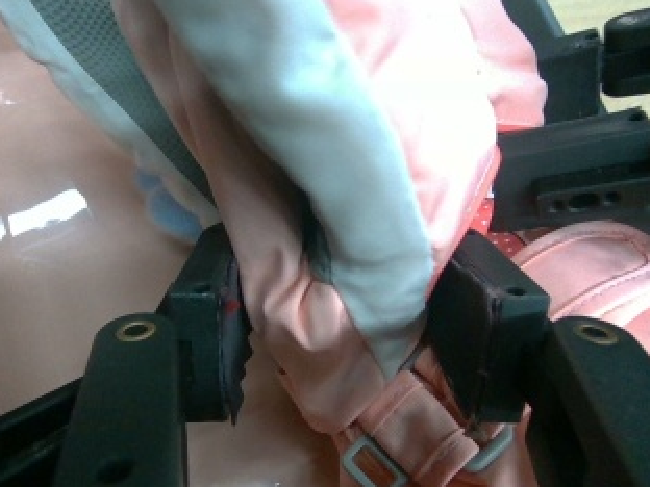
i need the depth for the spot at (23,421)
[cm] 6.1 cm
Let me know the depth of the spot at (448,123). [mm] 88 mm
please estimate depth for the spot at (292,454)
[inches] 6.2 in
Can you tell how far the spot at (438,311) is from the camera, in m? 0.089 m
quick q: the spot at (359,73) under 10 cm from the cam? yes
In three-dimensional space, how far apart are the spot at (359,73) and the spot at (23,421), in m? 0.068 m
